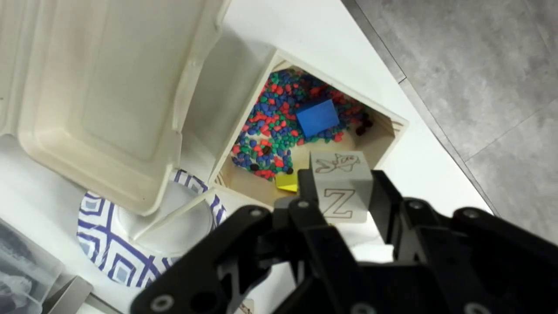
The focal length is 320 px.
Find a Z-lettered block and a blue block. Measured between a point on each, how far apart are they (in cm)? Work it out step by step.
Z-lettered block: pixel (340, 168), depth ~ 16.7 cm
Blue block: pixel (316, 114), depth ~ 30.5 cm
Offset in the image plane ~ 4.7 cm
Depth offset = 30.5 - 16.7 = 13.8 cm
Total distance = sqrt(offset in the image plane**2 + depth offset**2) = sqrt(4.7**2 + 13.8**2) = 14.6 cm
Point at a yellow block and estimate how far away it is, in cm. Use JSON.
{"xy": [285, 180], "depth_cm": 33.7}
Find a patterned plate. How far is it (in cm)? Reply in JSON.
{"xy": [130, 266], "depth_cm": 35.2}
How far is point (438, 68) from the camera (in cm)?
112.0
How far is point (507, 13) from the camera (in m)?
1.07
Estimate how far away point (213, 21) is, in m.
0.22
